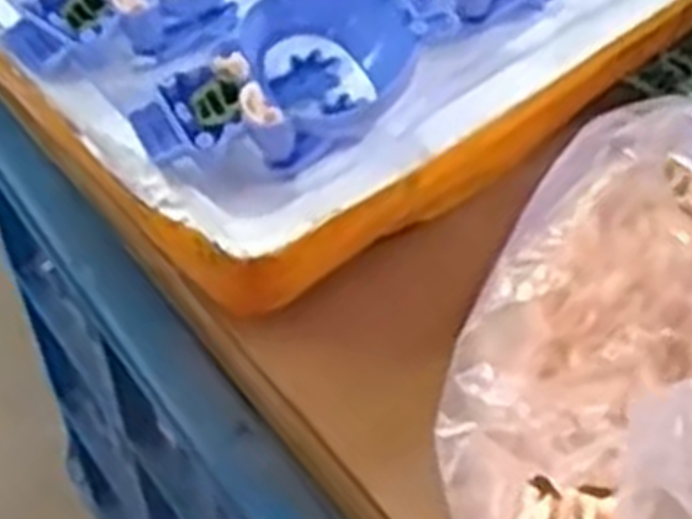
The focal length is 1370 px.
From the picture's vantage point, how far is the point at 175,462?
0.636 meters

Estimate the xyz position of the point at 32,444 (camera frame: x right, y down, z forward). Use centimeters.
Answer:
(-20.6, 12.2, 91.8)

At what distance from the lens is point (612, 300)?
1.384 feet

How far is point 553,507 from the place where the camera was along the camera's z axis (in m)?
0.396

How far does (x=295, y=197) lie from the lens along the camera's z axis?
1.404 ft

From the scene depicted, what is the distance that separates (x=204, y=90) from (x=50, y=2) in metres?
0.071

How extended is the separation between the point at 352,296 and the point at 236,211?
51 mm

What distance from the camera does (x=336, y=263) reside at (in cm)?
43.6

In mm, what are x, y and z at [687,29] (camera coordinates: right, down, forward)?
(128, -86, 502)

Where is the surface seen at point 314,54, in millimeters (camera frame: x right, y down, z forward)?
(-11, -71, 467)

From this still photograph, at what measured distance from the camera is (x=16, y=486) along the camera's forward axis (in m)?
0.901

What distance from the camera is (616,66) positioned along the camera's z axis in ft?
1.547

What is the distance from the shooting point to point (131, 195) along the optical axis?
0.437 meters

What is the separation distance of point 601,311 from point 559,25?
0.117m

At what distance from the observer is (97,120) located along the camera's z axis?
0.450 m
